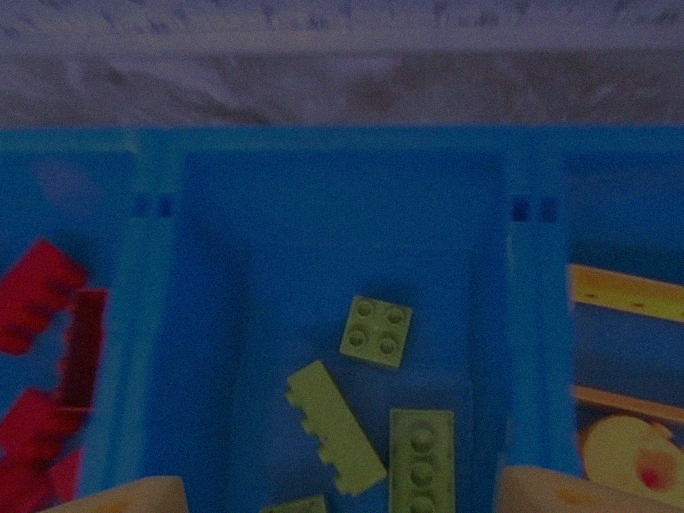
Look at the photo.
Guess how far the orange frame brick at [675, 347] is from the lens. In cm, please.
31.1 centimeters.

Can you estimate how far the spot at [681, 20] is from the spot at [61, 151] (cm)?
37.6 centimeters.

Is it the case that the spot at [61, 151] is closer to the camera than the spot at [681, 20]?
Yes.

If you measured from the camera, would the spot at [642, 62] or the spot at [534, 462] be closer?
The spot at [534, 462].

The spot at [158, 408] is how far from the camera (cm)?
23.2 centimeters.

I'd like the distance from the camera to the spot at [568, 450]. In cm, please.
20.1 centimeters.

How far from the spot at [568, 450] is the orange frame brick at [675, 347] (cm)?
14.8 centimeters.

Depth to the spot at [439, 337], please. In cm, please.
32.5 centimeters.

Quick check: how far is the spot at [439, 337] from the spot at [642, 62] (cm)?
21.5 centimeters.

